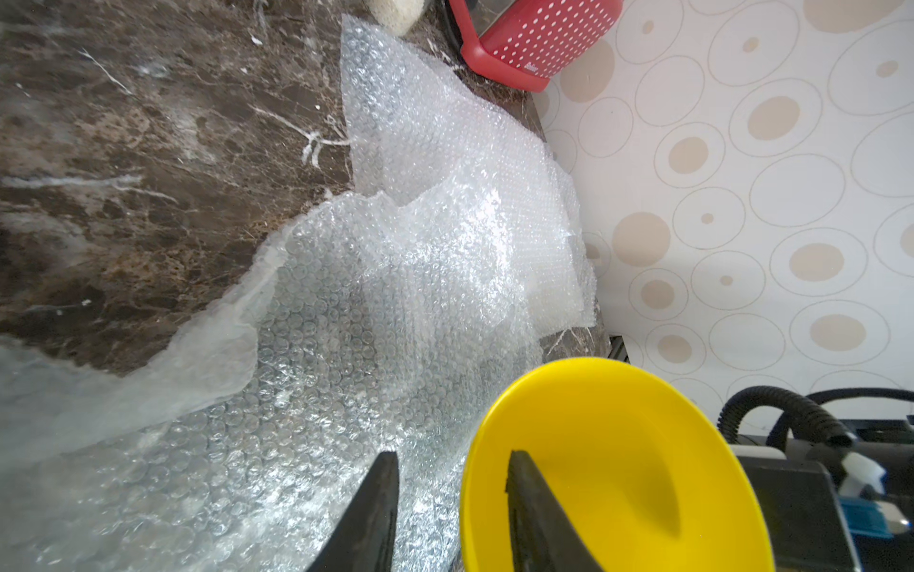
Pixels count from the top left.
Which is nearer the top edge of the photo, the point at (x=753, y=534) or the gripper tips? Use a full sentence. The gripper tips are nearer the top of the photo than the point at (x=753, y=534).
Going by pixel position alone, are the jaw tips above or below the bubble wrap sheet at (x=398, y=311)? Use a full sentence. In the image, the jaw tips are below the bubble wrap sheet at (x=398, y=311).
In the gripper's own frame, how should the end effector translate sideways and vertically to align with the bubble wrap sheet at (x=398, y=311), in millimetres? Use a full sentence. The gripper should go 48 mm to the left and 59 mm down.
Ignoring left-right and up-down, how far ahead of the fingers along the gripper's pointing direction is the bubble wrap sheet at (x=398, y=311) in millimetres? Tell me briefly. 180 mm in the pointing direction.
